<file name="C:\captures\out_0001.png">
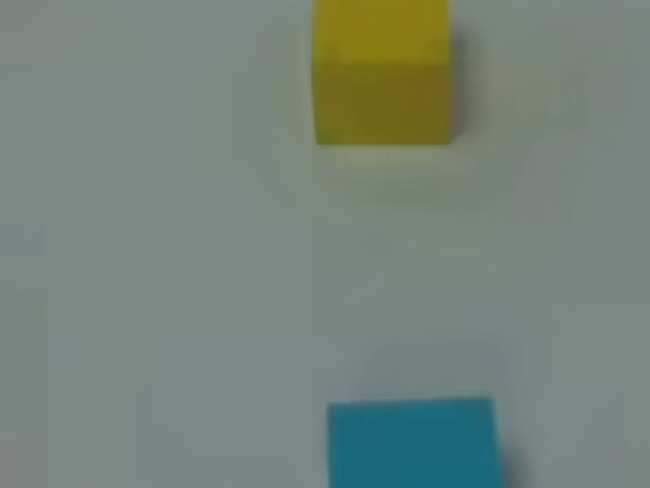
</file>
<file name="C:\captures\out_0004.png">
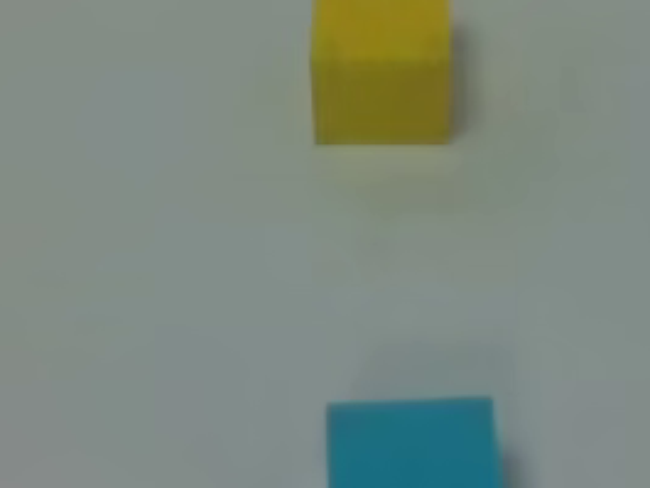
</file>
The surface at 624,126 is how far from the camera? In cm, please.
around 45.5 cm
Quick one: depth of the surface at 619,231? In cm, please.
around 43.2 cm
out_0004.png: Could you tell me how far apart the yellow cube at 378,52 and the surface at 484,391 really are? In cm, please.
around 10.0 cm
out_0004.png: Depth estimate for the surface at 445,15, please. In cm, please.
around 43.1 cm
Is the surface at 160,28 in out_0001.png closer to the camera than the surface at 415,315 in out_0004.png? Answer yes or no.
no
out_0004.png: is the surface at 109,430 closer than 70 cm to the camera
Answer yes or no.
yes
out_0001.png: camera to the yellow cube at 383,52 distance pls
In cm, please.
around 42.5 cm
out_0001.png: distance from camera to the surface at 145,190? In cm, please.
around 44.8 cm
